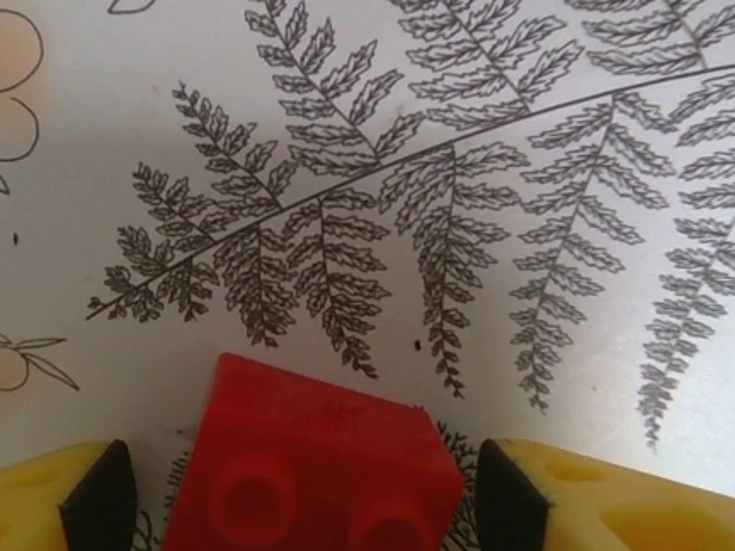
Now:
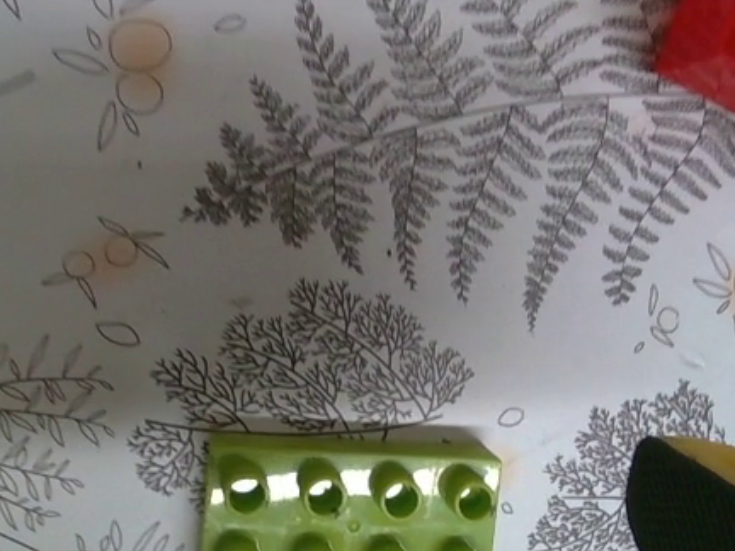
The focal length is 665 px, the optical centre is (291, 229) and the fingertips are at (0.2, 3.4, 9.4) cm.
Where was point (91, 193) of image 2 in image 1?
out of view
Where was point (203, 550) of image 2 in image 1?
out of view
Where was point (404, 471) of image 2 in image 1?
out of view
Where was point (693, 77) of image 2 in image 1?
out of view
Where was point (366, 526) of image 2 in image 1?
out of view
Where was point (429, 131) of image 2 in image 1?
[476, 148]
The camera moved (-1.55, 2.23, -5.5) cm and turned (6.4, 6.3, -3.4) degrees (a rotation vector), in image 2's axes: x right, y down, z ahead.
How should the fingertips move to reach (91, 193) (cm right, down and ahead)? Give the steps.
Match in image 1: out of view, so can't triangulate
Estimated depth ≈ 13.9 cm
Right of the camera = (x - centre x) · depth / focal length = (91 - 291) · 13.9 / 665 = -4.2 cm
Down from the camera = (y - centre y) · depth / focal length = (193 - 229) · 13.9 / 665 = -0.8 cm
Offset = (right, down, depth) - fingertips = (-4.2, -0.8, 13.9) - (0.2, 3.4, 9.4) = (-4.4, -4.2, 4.5) cm
Between the fingers? no
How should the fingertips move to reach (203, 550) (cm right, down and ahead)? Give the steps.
Match in image 1: out of view, so can't triangulate
Estimated depth ≈ 13.6 cm
Right of the camera = (x - centre x) · depth / focal length = (203 - 291) · 13.6 / 665 = -1.8 cm
Down from the camera = (y - centre y) · depth / focal length = (550 - 229) · 13.6 / 665 = 6.6 cm
Offset = (right, down, depth) - fingertips = (-1.8, 6.6, 13.6) - (0.2, 3.4, 9.4) = (-2.0, 3.2, 4.2) cm
Between the fingers? no
